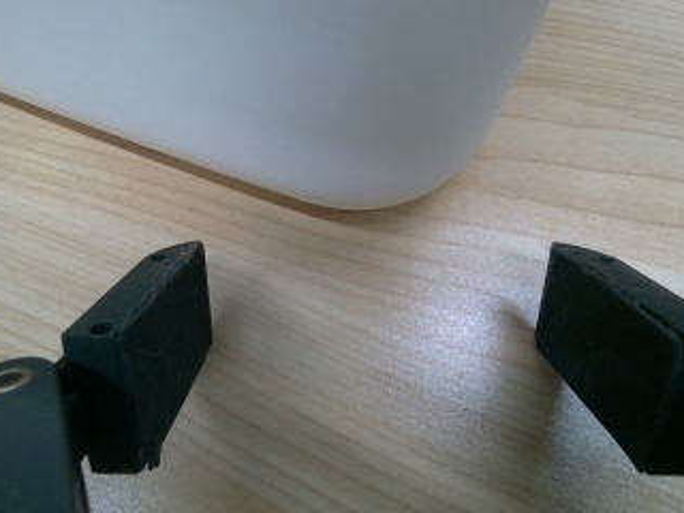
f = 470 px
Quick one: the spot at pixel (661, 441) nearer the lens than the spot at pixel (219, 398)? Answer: Yes.
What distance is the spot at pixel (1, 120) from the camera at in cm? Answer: About 13.1 centimeters from the camera.
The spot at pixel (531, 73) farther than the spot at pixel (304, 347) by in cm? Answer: 4.2 centimeters farther.
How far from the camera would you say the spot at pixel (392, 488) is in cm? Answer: Looks like 9.0 centimeters.
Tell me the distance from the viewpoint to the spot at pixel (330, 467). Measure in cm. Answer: Depth: 9.1 centimeters.
